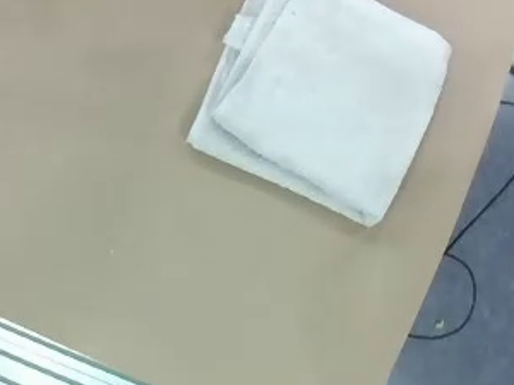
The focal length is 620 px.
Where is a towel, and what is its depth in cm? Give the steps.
Pixel: (328, 82)
Endpoints: (223, 43), (422, 132)
Size in pixels = sqrt((422 - 223)**2 + (132 - 43)**2) = 218 px
Real size ~ 18.8 cm
Depth = focal length * real size / size in pixels = 620 * 18.8 / 218 = 53.5 cm
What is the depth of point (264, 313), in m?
0.540
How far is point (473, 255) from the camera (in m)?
1.398
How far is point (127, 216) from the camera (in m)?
0.538
